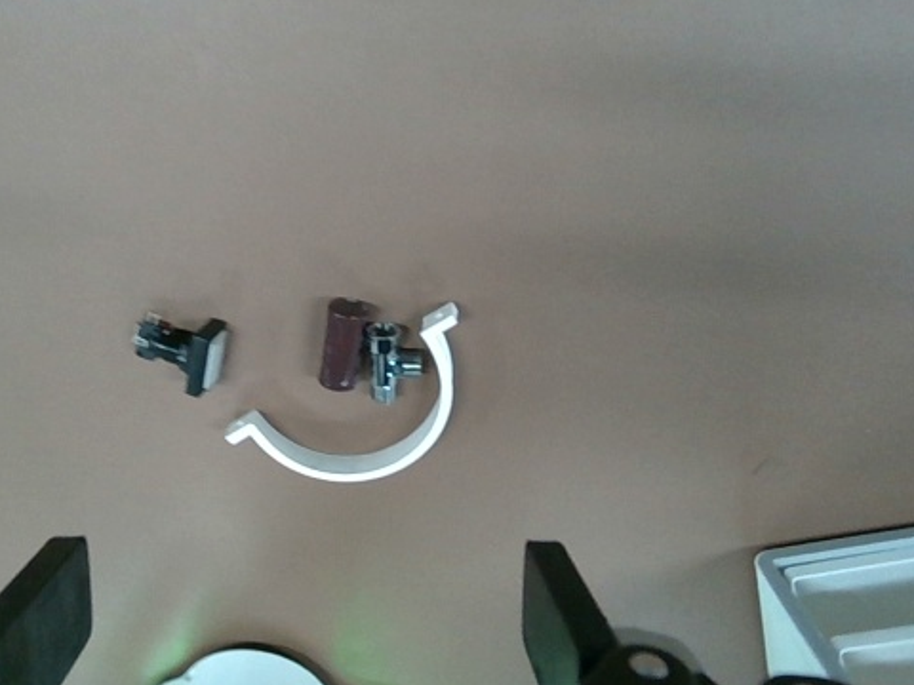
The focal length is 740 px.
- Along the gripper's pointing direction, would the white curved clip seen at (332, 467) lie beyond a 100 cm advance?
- No.
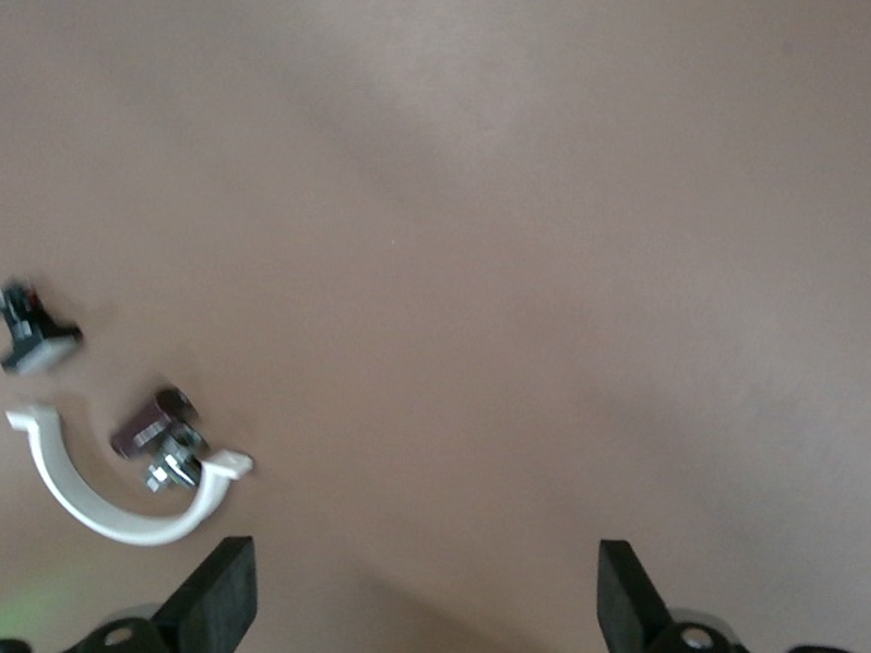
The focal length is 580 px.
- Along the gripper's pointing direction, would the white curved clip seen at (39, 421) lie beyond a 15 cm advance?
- Yes.
